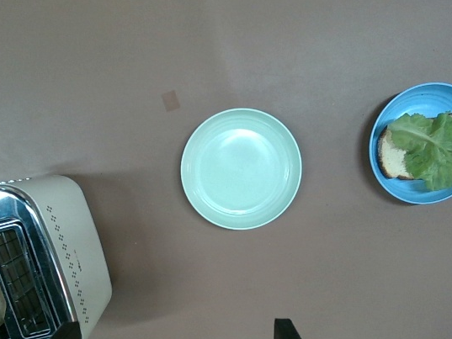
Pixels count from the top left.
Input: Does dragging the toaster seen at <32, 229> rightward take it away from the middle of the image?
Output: no
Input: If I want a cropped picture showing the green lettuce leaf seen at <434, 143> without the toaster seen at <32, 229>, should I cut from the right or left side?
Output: left
